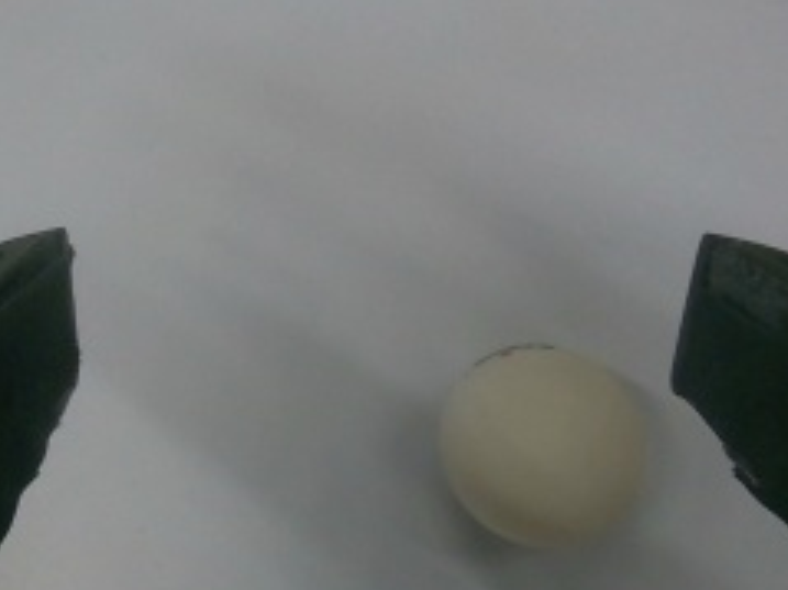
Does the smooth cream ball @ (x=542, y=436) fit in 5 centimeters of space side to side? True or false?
True

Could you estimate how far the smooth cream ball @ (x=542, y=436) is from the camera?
About 13.3 centimeters

